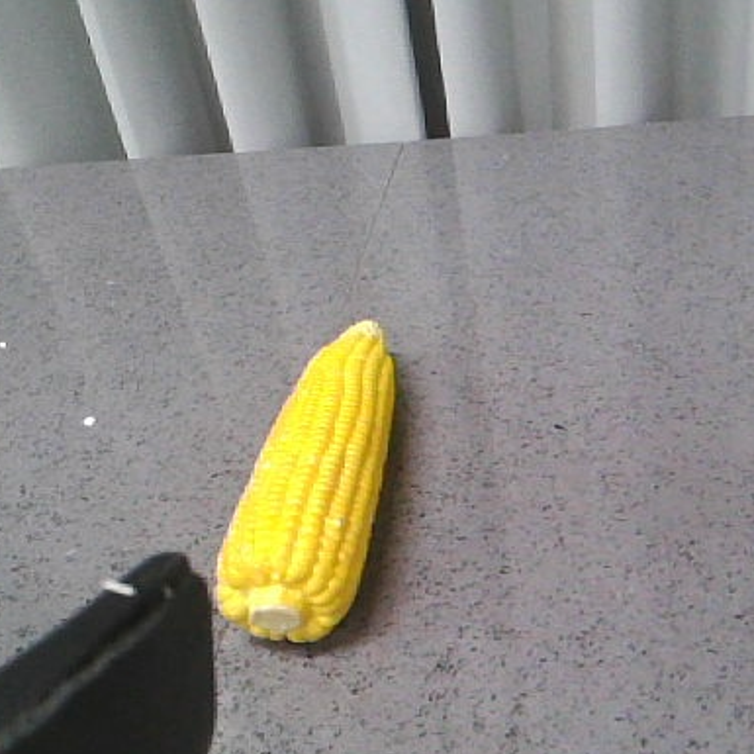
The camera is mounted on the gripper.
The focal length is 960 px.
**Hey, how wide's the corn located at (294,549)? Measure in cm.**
4.8 centimeters

